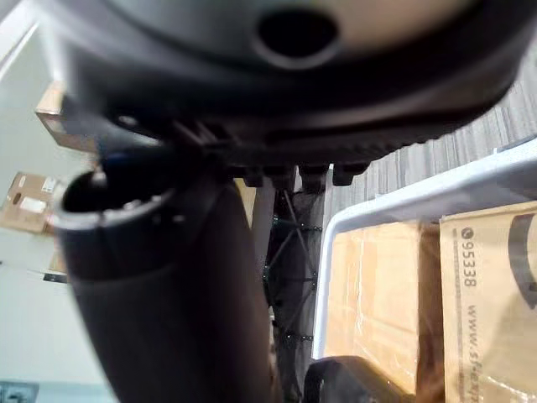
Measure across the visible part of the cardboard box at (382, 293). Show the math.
Physical size ≈ 14.3 cm
Opposite edges: (381, 225), (384, 373)
Size in pixels = √((384 − 381)² + (373 − 225)²) = 148 px
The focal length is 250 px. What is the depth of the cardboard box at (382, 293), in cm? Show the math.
Depth = focal length × physical size / size in pixels = 250 × 14.3 / 148 = 24.2 cm
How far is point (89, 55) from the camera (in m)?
0.04
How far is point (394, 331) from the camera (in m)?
0.23
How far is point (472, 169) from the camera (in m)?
0.20
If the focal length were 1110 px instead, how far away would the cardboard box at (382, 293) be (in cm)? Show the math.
Depth = focal length × physical size / size in pixels = 1110 × 14.3 / 148 = 107.2 cm
